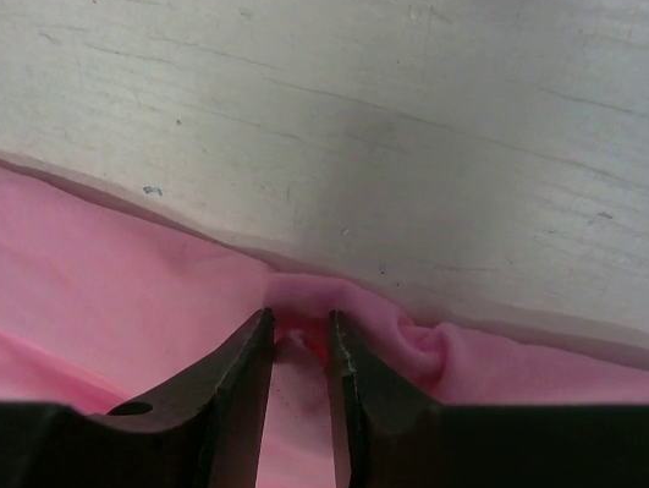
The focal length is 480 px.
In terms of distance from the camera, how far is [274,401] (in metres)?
0.162

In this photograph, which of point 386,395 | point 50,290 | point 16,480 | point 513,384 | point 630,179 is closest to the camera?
point 16,480

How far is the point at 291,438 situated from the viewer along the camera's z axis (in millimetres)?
166

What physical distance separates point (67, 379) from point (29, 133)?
102 mm

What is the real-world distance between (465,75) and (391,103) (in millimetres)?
18

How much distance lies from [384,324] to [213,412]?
0.072m

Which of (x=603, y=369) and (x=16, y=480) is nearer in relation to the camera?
(x=16, y=480)

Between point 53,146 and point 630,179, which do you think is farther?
point 53,146

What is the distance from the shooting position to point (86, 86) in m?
0.143

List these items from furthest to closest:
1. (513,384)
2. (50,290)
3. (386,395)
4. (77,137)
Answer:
1. (50,290)
2. (77,137)
3. (513,384)
4. (386,395)

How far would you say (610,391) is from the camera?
0.124 meters

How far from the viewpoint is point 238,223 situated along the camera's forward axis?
0.490 ft

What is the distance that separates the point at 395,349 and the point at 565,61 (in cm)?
8.2

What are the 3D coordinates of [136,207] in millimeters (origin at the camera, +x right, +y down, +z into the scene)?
(-63, -12, 159)

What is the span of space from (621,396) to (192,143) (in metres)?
0.137

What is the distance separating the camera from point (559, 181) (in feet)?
0.373

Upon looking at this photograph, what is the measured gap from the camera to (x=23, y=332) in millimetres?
193

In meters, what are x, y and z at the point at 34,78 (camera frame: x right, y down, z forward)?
(-0.089, -0.051, 0.147)

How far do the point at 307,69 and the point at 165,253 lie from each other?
78 millimetres

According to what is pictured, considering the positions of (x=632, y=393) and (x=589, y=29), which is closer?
(x=589, y=29)

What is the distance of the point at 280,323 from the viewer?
151 mm

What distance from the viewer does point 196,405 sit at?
74mm

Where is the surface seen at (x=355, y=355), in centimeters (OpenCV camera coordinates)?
(0.7, 2.4, 10.3)
